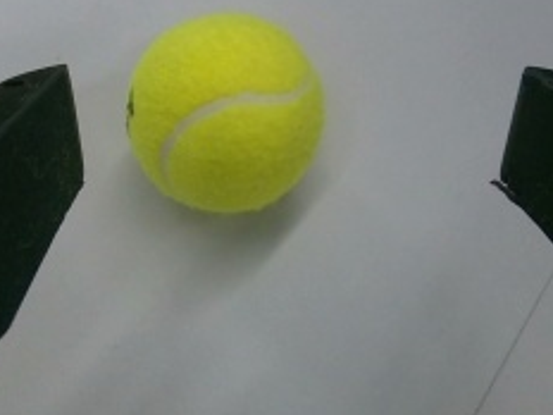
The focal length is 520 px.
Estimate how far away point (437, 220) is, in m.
0.206
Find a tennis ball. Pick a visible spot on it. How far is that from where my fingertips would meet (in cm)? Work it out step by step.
Where the fingertips would meet: pixel (282, 115), depth ≈ 10.8 cm
Tennis ball: pixel (227, 89), depth ≈ 14.6 cm
Ahead = object depth − fingertip depth = 14.6 − 10.8 = 3.8 cm
Right of the fingertips ≈ -1.4 cm
Down from the fingertips ≈ -0.9 cm
Straight-line distance = √(ahead² + right² + down²) = √(3.8² + (-1.4)² + (-0.9)²) = 4.1 cm
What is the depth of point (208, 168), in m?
0.151
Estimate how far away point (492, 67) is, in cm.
25.6
